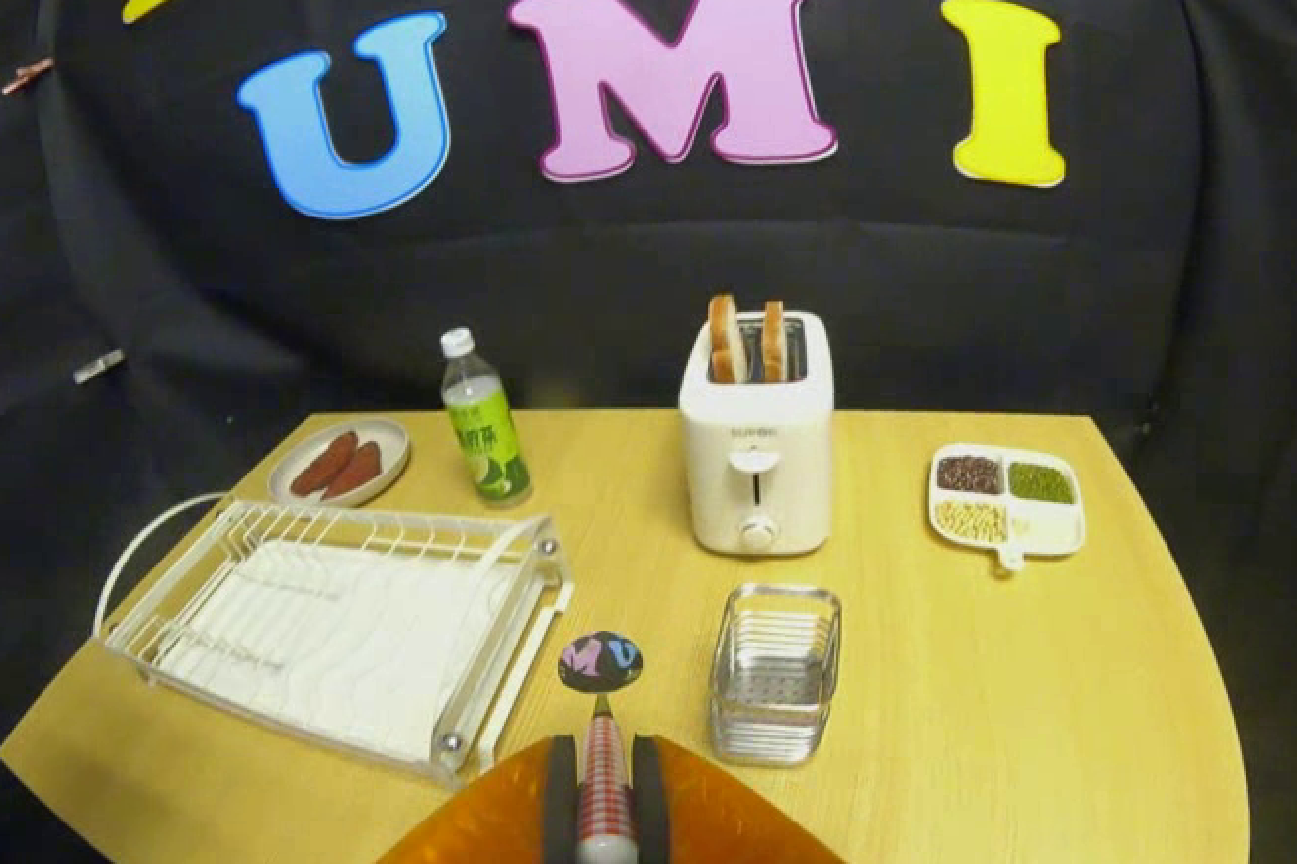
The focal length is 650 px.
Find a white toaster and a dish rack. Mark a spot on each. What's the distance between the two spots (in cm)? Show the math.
White toaster: at (758, 424), depth ~ 47.1 cm
Dish rack: at (335, 621), depth ~ 55.3 cm
Gap across the image ~ 41.7 cm
Depth gap = 55.3 - 47.1 = 8.2 cm
Distance = sqrt(gap across the image**2 + depth gap**2) = sqrt(41.7**2 + 8.2**2) = 42.5 cm
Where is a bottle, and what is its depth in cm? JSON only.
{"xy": [477, 394], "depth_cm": 59.4}
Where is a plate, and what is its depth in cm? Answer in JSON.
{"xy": [380, 430], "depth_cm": 82.9}
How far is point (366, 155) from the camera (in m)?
0.69
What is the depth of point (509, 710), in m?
0.45
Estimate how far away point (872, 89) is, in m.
0.56
